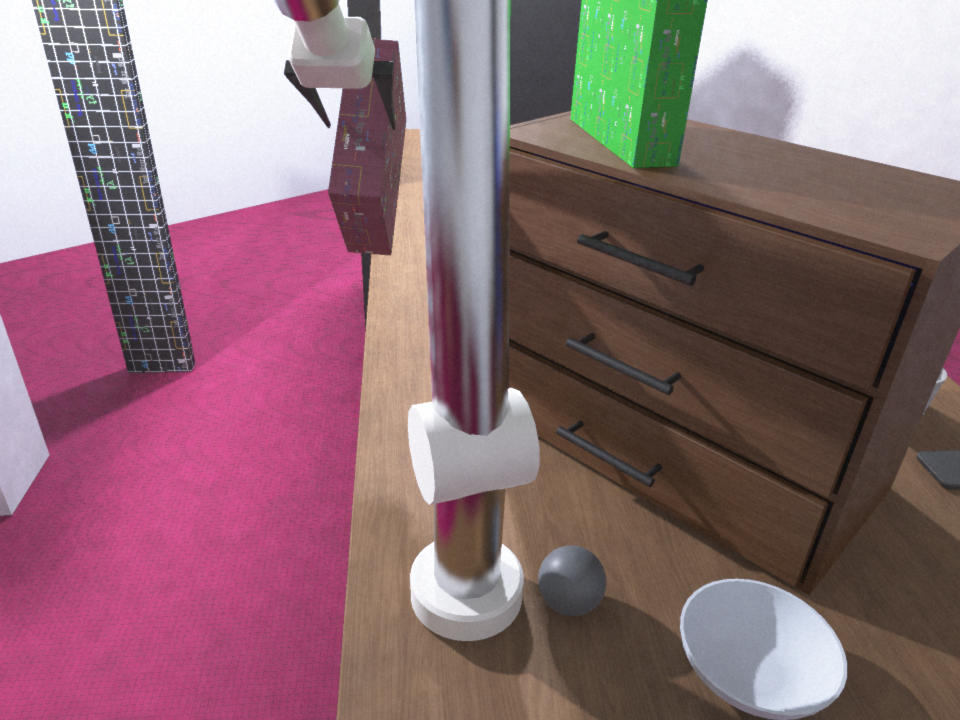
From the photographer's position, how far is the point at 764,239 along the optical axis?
2.120 ft

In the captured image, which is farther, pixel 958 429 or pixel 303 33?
pixel 958 429

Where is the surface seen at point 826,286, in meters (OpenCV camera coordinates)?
(0.292, -0.062, 0.623)

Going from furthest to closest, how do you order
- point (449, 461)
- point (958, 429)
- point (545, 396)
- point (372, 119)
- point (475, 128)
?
1. point (958, 429)
2. point (545, 396)
3. point (372, 119)
4. point (449, 461)
5. point (475, 128)

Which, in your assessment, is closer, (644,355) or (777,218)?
(777,218)

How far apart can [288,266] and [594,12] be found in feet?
7.399

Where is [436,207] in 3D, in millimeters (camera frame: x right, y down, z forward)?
(-31, -110, 535)

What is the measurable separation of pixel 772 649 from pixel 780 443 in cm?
19.5

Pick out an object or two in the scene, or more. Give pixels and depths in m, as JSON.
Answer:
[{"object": "ball", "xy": [572, 580], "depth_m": 0.695}, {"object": "box", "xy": [369, 161], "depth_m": 0.852}]

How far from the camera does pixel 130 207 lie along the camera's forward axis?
194.7cm

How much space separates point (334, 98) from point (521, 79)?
1004mm

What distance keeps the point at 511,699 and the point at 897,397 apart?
442 millimetres

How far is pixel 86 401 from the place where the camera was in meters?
2.082

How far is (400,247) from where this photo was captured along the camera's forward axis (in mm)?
1491

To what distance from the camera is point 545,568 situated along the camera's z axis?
715 mm

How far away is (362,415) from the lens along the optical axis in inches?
39.49

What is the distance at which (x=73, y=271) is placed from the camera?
2784 mm

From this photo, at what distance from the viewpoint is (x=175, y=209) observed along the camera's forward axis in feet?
10.477
